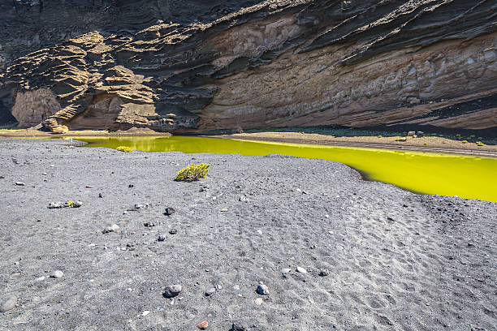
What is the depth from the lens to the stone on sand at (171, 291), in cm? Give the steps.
Edges: (162, 292), (181, 290)
Physical size parallel to the image plane ≈ 30.2 cm
Size in pixels = √((181 − 162)² + (292 − 290)²) = 19 px
Focal length ≈ 220 px
Depth = focal length × physical size / size in pixels = 220 × 30.2 / 19 = 349.7 cm
